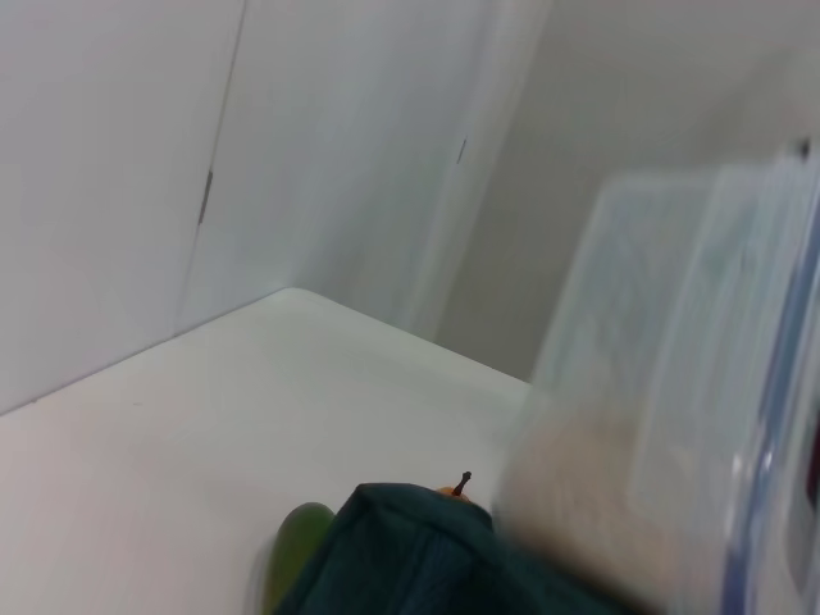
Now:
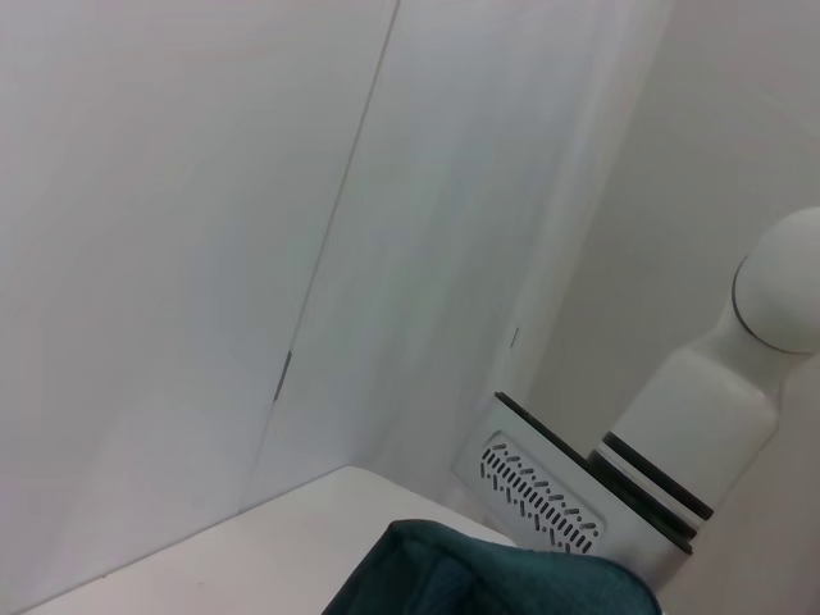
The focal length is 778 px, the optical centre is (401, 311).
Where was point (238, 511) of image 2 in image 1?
[174, 335]
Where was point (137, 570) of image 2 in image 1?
[69, 395]
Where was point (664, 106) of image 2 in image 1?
out of view
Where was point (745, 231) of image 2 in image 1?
[701, 31]
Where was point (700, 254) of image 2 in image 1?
[654, 57]
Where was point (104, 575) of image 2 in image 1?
[33, 401]
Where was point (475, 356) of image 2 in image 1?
[420, 173]
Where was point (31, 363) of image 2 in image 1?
out of view
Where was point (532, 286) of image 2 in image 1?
[479, 97]
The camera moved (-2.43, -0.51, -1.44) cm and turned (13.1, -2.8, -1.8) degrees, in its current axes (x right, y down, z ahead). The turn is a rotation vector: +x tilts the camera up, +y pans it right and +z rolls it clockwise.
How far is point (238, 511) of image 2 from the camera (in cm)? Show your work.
Match in image 1: (174, 335)
Lens distortion: small
With the camera's turn undone = (174, 335) rotated by (-13.1, 2.8, 1.8) degrees = (205, 509)
Disparity in x = 205 − 238 = -33 px
Pixels from centre = 205 − 401 = -196 px
Depth = (focal length × move right − pixels from centre × move ahead) / disparity = (778 × (-2.43) − (-196) × (-1.44)) / (-33) = (-1890.54 − 282.24) / (-33) = -2172.78 / (-33) = 65.8 cm
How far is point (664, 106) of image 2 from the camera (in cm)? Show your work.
Match in image 1: out of view, so can't triangulate
Depth by eye ≈ 158.8 cm
